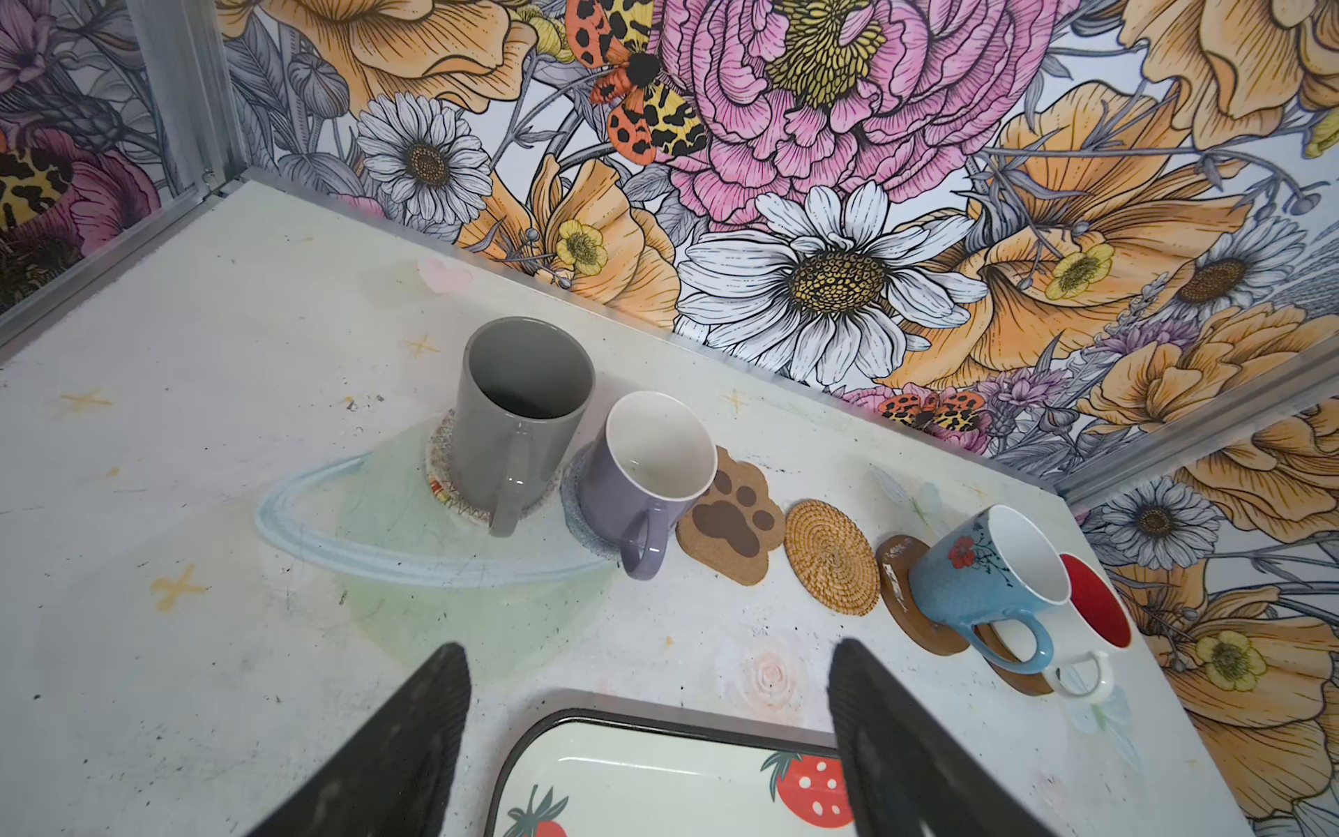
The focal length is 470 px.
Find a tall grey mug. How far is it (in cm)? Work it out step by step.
Position in the image: (527, 370)
Opposite edges: (467, 503), (549, 324)
Span in pixels = sqrt((549 - 467)**2 + (503 - 324)**2) = 197 px
Real span ~ 13.1 cm
Distance = focal length * real span / span in pixels = 470 * 13.1 / 197 = 31.3 cm
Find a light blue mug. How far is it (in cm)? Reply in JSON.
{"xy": [992, 573], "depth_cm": 38.4}
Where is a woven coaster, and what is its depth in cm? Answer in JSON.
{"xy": [830, 553], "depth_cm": 45.8}
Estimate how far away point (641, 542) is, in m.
0.319
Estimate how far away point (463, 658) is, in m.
0.090
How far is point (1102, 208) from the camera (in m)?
0.463
